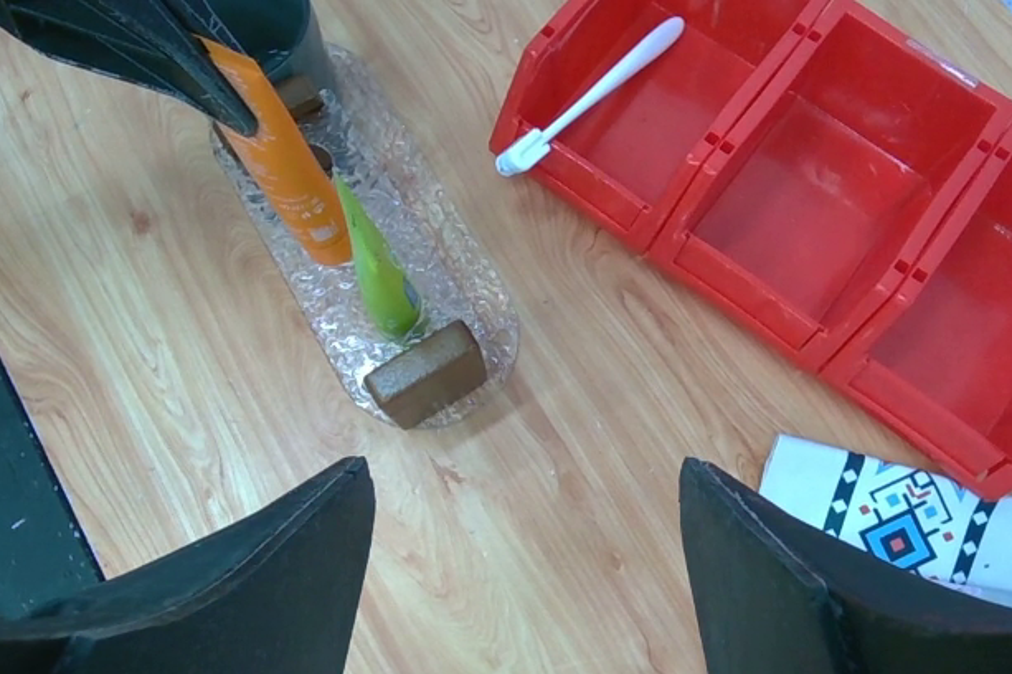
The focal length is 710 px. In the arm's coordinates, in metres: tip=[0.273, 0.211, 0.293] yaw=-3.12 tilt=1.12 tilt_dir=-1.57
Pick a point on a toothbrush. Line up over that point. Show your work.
Toothbrush: pixel (527, 149)
Spot straight below the gripper: (509, 538)
Gap right in the image ~ 0.012 m
Gap up in the image ~ 0.218 m
Image right, in the arm's axes = (cos(yaw), sin(yaw)) = (cos(-3.12), sin(-3.12)) = (-1.000, -0.022)
Image up, in the arm's axes = (-sin(yaw), cos(yaw)) = (0.022, -1.000)
Move = gap right * image right + gap up * image up = 0.012 * (-1.000, -0.022) + 0.218 * (0.022, -1.000) = (-0.007, -0.218) m
New position = tip + move = (0.273, 0.211) + (-0.007, -0.218) = (0.266, -0.007) m
Length of the move = sqrt((-0.007)**2 + (-0.218)**2) = 0.218 m
Lined up to begin with (within 0.02 m)? 0.218 >= 0.02, so no
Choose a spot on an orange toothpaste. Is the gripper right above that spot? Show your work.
Orange toothpaste: pixel (274, 152)
Spot straight below the gripper: (509, 538)
Gap right in the image ~ -0.092 m
Gap up in the image ~ 0.143 m
Image right, in the arm's axes = (cos(yaw), sin(yaw)) = (cos(-3.12), sin(-3.12)) = (-1.000, -0.022)
Image up, in the arm's axes = (-sin(yaw), cos(yaw)) = (0.022, -1.000)
Move = gap right * image right + gap up * image up = -0.092 * (-1.000, -0.022) + 0.143 * (0.022, -1.000) = (0.095, -0.141) m
New position = tip + move = (0.273, 0.211) + (0.095, -0.141) = (0.368, 0.070) m
Length of the move = sqrt(0.095**2 + (-0.141)**2) = 0.170 m
Lined up (within 0.02 m)? 0.170 >= 0.02, so no
